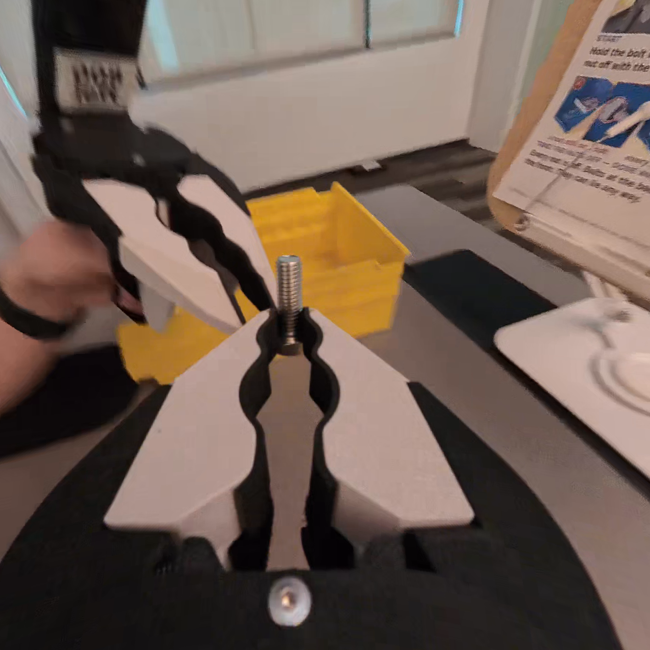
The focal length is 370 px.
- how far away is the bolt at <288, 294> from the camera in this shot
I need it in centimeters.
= 13.5
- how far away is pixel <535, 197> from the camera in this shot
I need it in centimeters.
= 31.1
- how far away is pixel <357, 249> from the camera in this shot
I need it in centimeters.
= 49.0
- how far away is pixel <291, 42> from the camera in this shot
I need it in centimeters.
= 250.1
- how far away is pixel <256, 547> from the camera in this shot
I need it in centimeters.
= 26.0
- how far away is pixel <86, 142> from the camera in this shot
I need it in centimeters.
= 18.1
